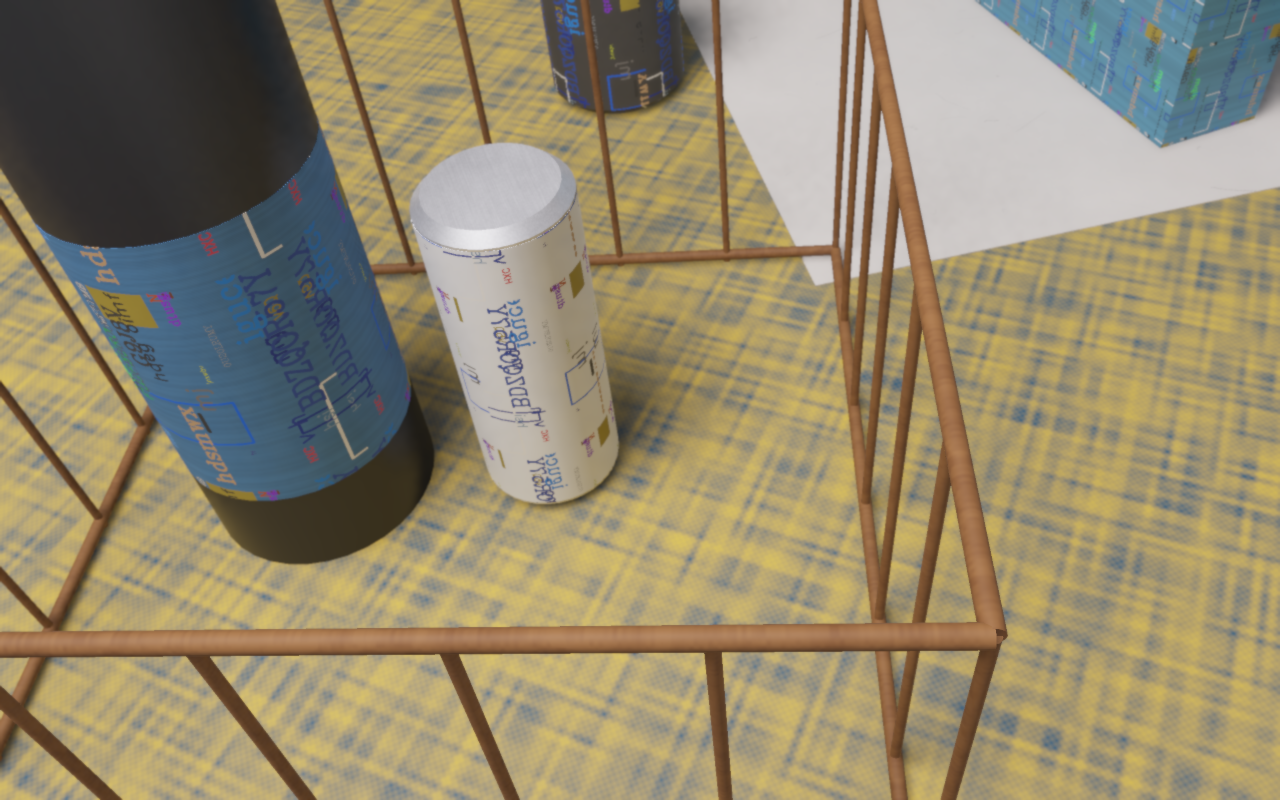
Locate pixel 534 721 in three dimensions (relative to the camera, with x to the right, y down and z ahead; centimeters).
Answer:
(-3.5, 10.7, 36.6)

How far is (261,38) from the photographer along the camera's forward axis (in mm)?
297

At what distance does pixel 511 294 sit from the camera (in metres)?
0.343

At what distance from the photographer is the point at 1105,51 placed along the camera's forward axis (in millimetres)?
555

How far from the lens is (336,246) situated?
0.347 m

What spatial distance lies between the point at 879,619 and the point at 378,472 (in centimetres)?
18.6

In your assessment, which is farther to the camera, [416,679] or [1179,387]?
[1179,387]

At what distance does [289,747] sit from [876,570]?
20.9 cm

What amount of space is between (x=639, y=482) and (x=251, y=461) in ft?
0.472

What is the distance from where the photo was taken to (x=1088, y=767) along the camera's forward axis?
1.111 feet

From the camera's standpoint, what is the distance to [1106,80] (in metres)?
0.561

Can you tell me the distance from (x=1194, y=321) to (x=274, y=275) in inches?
14.43

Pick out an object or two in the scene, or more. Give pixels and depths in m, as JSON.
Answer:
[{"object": "can", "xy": [520, 316], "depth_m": 0.350}]

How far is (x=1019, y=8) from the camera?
2.007 feet

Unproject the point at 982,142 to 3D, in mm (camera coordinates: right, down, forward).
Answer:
(174, -130, 557)

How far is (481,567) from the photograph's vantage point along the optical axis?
41.0 cm

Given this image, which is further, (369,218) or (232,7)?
(369,218)

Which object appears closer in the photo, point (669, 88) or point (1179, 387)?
point (1179, 387)
